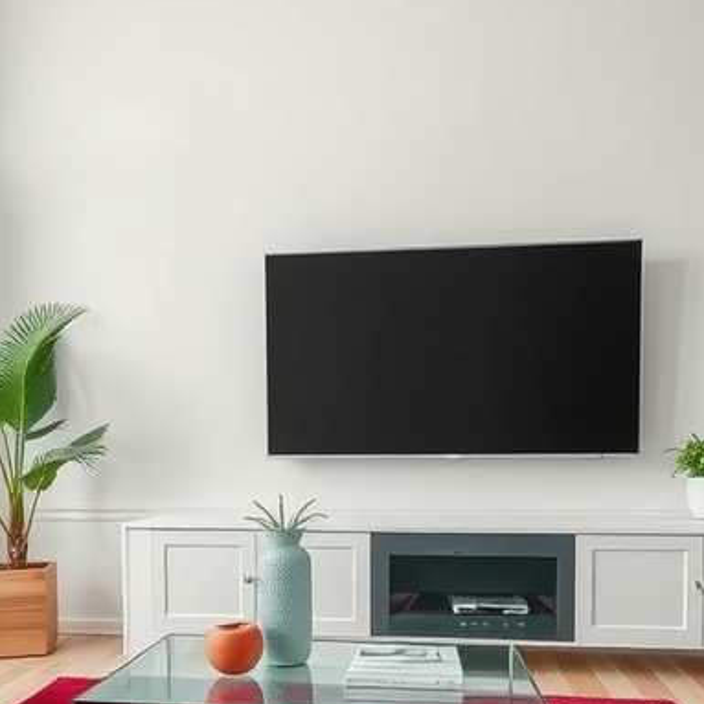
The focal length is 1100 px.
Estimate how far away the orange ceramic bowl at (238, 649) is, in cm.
252.1
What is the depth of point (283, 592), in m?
2.63
